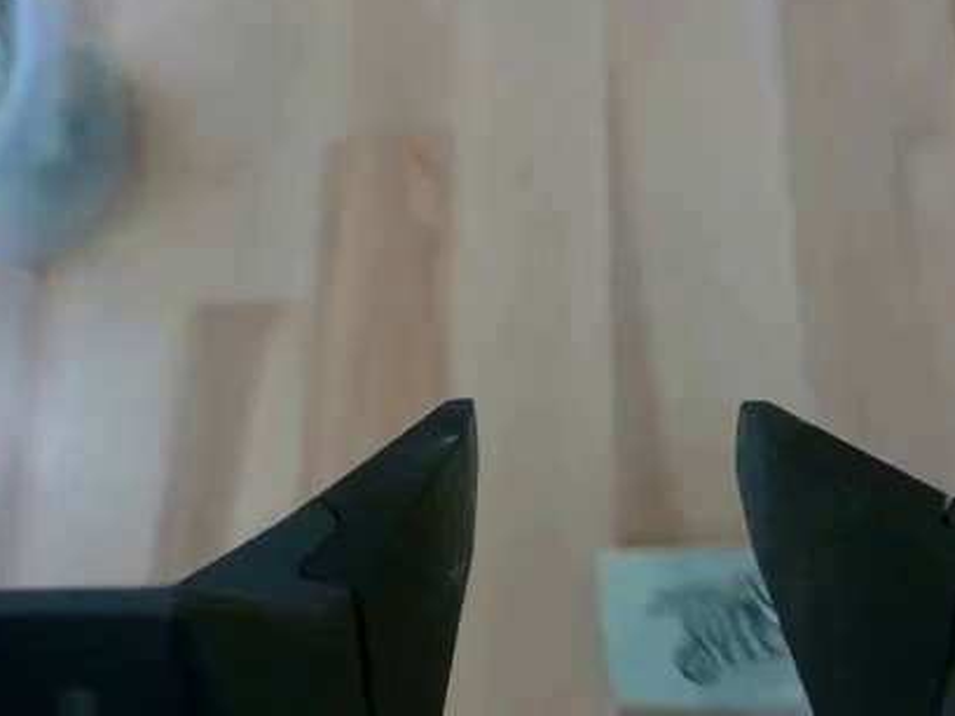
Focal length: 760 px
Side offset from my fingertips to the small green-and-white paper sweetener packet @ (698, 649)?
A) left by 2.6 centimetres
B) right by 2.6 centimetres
B)
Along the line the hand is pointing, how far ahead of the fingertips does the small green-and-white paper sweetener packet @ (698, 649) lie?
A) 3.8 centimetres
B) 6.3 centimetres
A)
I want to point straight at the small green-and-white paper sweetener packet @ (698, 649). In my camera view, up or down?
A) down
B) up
A)
